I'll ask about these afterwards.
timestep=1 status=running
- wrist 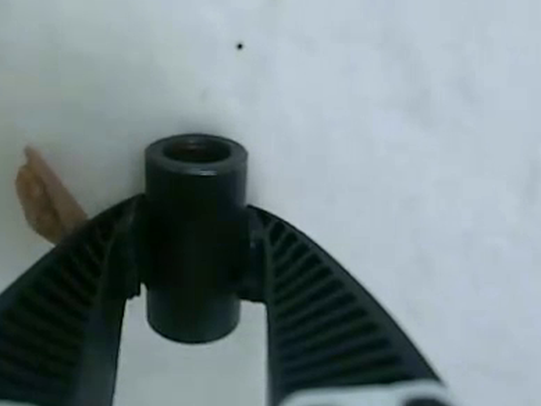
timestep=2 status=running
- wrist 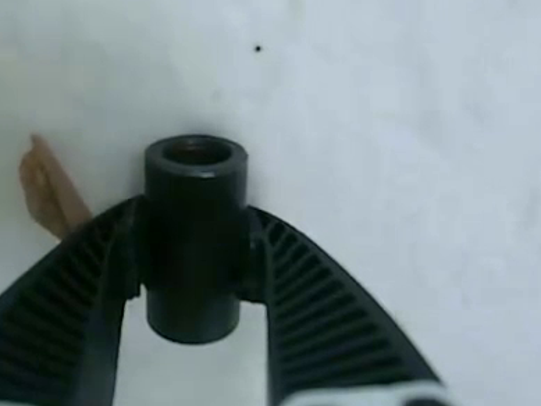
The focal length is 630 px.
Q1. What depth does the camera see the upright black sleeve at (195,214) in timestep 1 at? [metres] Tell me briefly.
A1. The depth is 0.106 meters.

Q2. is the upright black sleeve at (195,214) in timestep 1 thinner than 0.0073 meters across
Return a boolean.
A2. false

